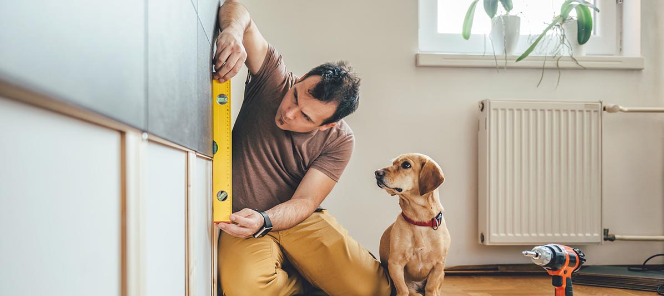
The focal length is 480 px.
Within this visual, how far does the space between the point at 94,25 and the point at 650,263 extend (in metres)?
2.75

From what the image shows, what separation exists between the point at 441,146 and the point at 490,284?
2.17ft

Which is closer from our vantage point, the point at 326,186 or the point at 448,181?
the point at 326,186

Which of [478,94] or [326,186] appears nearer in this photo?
[326,186]

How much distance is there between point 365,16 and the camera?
224 centimetres

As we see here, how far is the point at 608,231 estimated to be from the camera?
234cm

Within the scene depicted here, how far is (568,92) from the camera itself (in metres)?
2.36

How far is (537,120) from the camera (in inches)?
88.4

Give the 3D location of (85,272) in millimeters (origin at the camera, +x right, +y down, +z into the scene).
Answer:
(-181, 91, 348)

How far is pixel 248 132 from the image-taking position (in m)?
1.57

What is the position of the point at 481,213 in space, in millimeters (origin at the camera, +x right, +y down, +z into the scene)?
(708, 312, 2260)

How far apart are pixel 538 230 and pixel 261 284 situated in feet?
4.73

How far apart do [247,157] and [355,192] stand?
789 mm

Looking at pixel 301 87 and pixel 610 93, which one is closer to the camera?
pixel 301 87

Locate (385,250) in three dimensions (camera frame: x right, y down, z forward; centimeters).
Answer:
(19, 38, 175)

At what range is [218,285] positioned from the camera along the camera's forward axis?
1.48 meters

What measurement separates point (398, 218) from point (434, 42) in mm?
1105

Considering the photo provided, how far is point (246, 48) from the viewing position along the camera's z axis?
1.40 metres

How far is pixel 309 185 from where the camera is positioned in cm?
158

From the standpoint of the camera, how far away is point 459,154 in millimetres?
2301

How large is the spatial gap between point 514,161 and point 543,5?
86 centimetres
